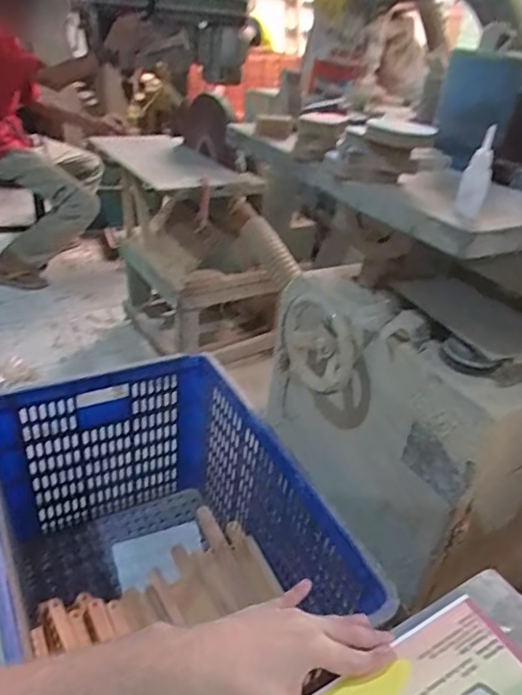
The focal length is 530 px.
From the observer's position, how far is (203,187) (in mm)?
1190

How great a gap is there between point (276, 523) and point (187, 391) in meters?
0.33

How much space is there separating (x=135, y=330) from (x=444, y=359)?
1296mm

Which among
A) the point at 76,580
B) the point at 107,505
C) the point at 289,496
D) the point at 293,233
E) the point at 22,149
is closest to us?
the point at 289,496

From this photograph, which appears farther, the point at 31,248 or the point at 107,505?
the point at 31,248

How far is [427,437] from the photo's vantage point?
681 millimetres

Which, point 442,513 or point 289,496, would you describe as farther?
point 289,496

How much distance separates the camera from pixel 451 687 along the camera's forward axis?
390 millimetres

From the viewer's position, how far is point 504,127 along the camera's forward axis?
2.389 feet

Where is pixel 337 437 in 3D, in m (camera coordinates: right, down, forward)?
(0.123, 0.144, 0.858)

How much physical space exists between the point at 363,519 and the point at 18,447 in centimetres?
61.3

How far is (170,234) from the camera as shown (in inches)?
62.96

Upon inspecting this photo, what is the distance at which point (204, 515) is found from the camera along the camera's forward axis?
108.4cm

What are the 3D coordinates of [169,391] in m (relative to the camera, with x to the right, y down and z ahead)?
(-0.179, 0.087, 1.049)

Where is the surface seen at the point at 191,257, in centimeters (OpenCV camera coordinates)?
(-19.0, -24.9, 147.1)

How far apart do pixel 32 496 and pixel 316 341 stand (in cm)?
64.7

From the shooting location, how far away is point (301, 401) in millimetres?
932

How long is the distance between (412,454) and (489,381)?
5.65 inches

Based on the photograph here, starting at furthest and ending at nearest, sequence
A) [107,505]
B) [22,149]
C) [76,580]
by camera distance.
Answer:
[22,149], [107,505], [76,580]

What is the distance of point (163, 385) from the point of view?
103.1 centimetres

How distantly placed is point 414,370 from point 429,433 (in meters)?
0.08

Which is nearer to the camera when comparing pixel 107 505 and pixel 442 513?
pixel 442 513

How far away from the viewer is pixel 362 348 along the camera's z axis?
0.76 metres
